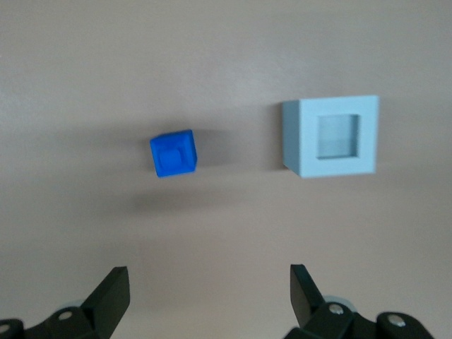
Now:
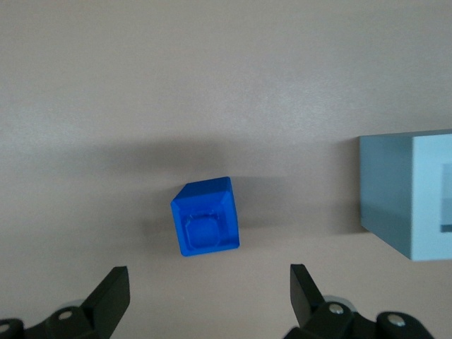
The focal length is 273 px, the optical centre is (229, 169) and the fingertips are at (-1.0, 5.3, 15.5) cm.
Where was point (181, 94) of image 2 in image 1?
[155, 69]
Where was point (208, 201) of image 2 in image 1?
[175, 140]
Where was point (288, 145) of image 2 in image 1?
[233, 107]
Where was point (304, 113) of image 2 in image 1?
[244, 84]
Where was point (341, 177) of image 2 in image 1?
[269, 130]
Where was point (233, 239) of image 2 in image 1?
[191, 165]
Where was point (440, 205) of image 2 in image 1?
[317, 143]
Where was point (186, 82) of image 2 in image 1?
[159, 60]
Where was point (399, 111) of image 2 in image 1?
[309, 84]
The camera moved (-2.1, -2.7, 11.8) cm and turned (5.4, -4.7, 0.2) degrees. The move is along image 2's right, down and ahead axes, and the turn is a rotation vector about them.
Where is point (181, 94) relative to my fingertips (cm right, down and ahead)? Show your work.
In image 1: (155, 69)
Lens distortion: small
Without the rotation = (155, 69) rotated by (-5.4, 4.7, -0.2) degrees = (180, 99)
Parallax in y = 99 - 94 = 5 px, too small to triangulate
Depth by eye: about 26.0 cm
Right of the camera = (x - centre x) * depth / focal length = (181 - 229) * 26.0 / 273 = -4.6 cm
Down from the camera = (y - centre y) * depth / focal length = (94 - 169) * 26.0 / 273 = -7.1 cm
Offset = (right, down, depth) - fingertips = (-4.6, -7.1, 26.0) - (-1.0, 5.3, 15.5) = (-3.6, -12.4, 10.5) cm
Between the fingers? no
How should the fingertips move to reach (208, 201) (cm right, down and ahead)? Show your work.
In image 1: (175, 140)
Lens distortion: small
Without the rotation = (175, 140) rotated by (-5.4, 4.7, -0.2) degrees = (198, 166)
Parallax in y = 166 - 201 = -35 px
Pixels from centre = 166 - 169 = -3 px
Depth = (focal length * move down - pixels from centre * move ahead) / parallax = (273 * (-2.7) - (-3) * 11.8) / (-35) = (-737.1 - (-35.4)) / (-35) = -701.7 / (-35) = 20.0 cm
Right of the camera = (x - centre x) * depth / focal length = (208 - 229) * 20.0 / 273 = -1.5 cm
Down from the camera = (y - centre y) * depth / focal length = (201 - 169) * 20.0 / 273 = 2.3 cm
Offset = (right, down, depth) - fingertips = (-1.5, 2.3, 20.0) - (-1.0, 5.3, 15.5) = (-0.5, -3.0, 4.5) cm
Between the fingers? no
